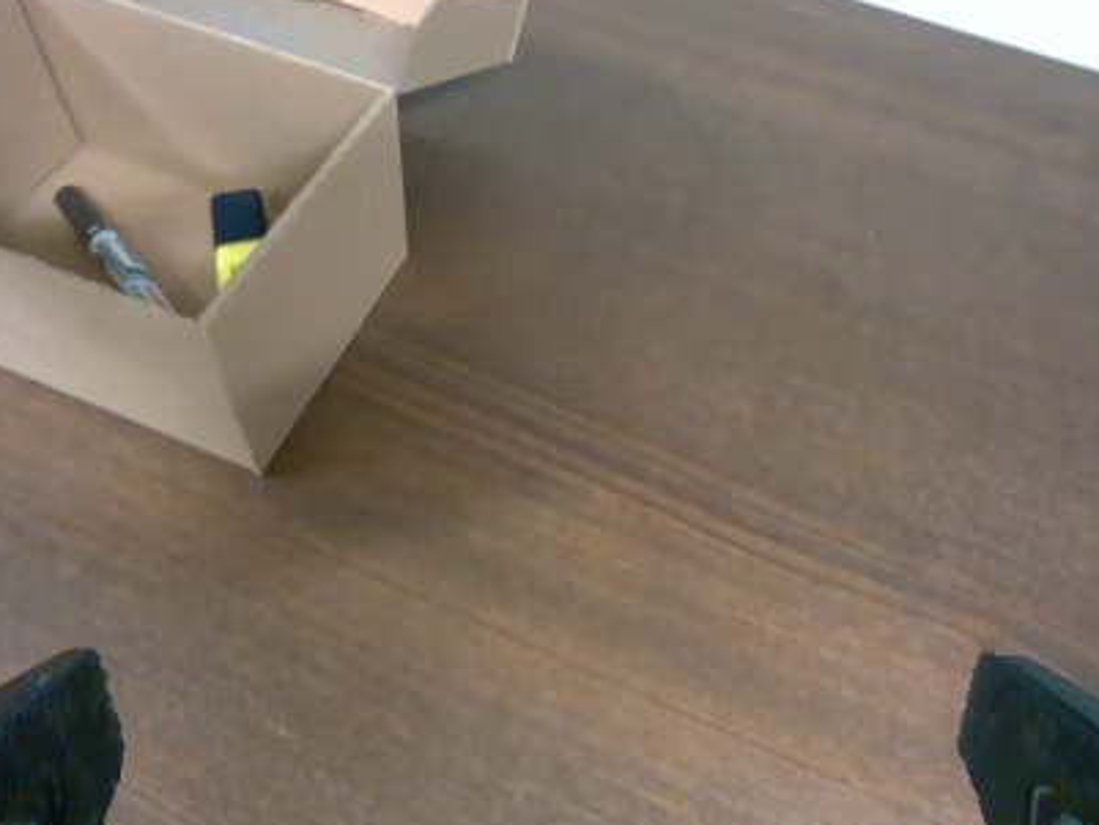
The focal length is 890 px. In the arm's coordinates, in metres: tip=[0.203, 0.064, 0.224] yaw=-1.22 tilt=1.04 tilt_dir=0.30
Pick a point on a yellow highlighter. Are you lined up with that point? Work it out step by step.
Yellow highlighter: at (237, 206)
Where the gripper would land if it went straight down: below the picture
Gap right in the picture ≈ -0.135 m
Gap up in the picture ≈ 0.280 m
Picture right, in the arm's axes = (cos(yaw), sin(yaw)) = (cos(-1.22), sin(-1.22)) = (0.344, -0.939)
Picture up, in the arm's axes = (-sin(yaw), cos(yaw)) = (0.939, 0.344)
Move = gap right * picture right + gap up * picture up = -0.135 * (0.344, -0.939) + 0.280 * (0.939, 0.344) = (0.216, 0.223) m
New position = tip + move = (0.203, 0.064) + (0.216, 0.223) = (0.419, 0.287) m
Distance to move = sqrt(0.216^2 + 0.223^2) = 0.310 m
Lined up (within 0.02 m)? 0.310 >= 0.02, so no
